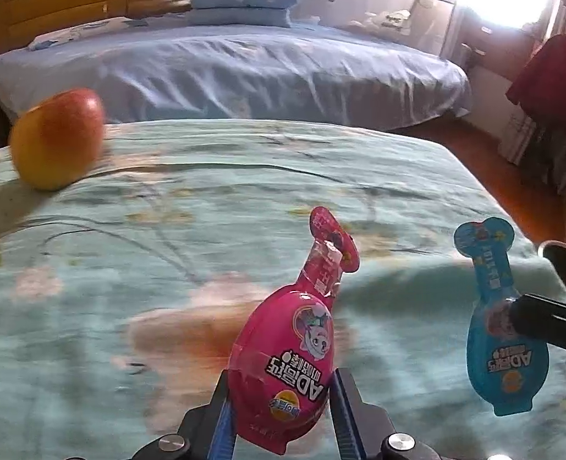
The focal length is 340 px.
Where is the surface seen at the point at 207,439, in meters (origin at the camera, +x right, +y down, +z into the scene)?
(-0.019, 0.051, 0.071)

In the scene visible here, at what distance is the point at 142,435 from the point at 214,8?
5.735 ft

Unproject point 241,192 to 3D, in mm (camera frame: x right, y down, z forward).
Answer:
(-31, -29, 253)

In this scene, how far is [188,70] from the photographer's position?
1.446 ft

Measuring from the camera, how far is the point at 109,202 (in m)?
0.231

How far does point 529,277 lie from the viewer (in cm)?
20.8

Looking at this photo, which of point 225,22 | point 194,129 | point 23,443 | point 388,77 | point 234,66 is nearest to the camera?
point 23,443

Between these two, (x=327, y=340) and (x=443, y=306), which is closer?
(x=327, y=340)

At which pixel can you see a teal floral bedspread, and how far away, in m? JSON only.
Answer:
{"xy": [60, 301], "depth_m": 0.157}

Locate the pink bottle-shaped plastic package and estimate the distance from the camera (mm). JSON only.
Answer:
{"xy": [290, 350], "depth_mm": 104}

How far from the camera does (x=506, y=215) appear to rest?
28.8 centimetres

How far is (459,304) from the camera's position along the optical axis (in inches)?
7.32

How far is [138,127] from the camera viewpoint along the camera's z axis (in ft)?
1.099

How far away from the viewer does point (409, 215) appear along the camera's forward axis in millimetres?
257

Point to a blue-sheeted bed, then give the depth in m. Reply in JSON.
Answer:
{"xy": [225, 76], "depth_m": 0.473}

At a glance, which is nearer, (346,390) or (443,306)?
(346,390)

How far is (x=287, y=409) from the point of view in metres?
0.093

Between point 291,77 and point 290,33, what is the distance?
0.858m

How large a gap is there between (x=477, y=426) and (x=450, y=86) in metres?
1.443

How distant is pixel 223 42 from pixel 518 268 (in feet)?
1.814
